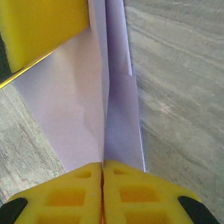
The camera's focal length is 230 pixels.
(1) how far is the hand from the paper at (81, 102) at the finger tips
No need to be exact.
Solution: 3cm
